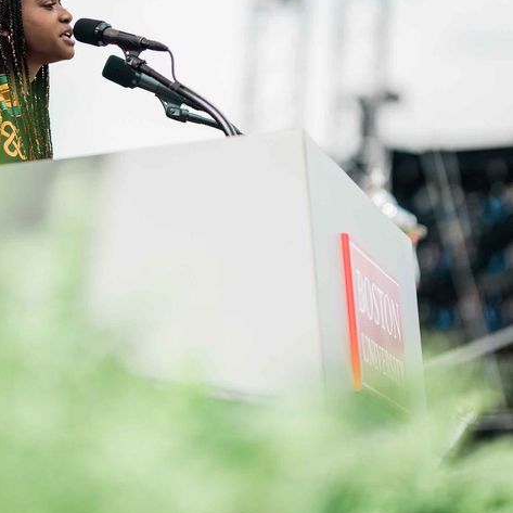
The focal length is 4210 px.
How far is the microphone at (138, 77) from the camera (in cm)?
811.4
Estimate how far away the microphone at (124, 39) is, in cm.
819.0
